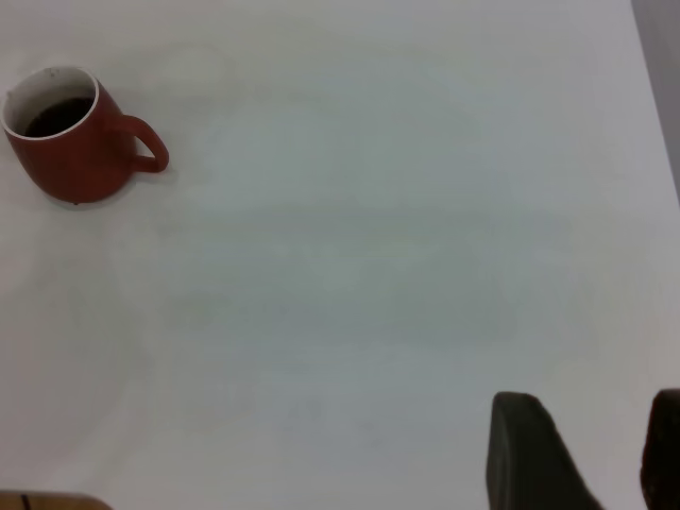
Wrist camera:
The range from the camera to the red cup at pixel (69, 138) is 492 millimetres.
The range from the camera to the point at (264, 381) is 486 millimetres.
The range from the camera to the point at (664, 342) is 495 millimetres.
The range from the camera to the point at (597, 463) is 451 millimetres.
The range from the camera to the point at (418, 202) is 561 millimetres.
